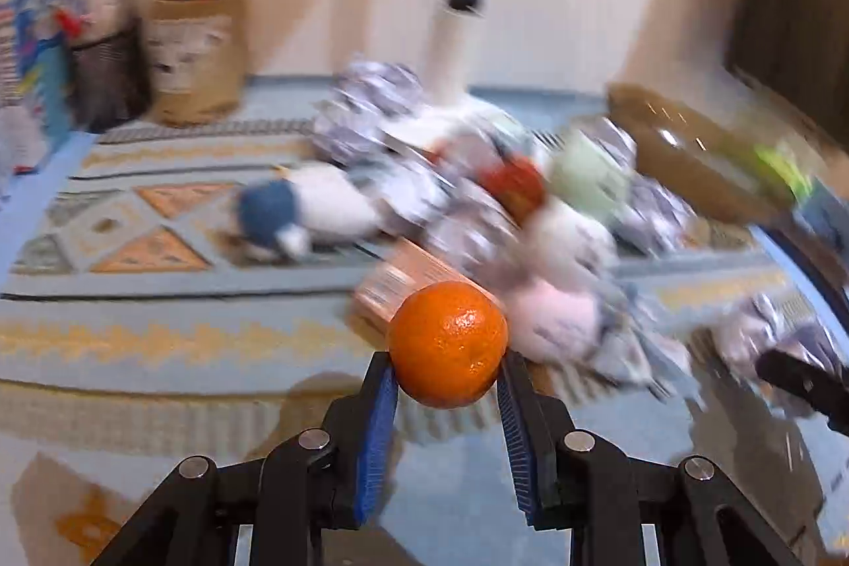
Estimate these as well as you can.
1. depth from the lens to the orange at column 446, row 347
Roughly 10.8 cm.
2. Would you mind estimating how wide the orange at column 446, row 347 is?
Approximately 3.4 cm.
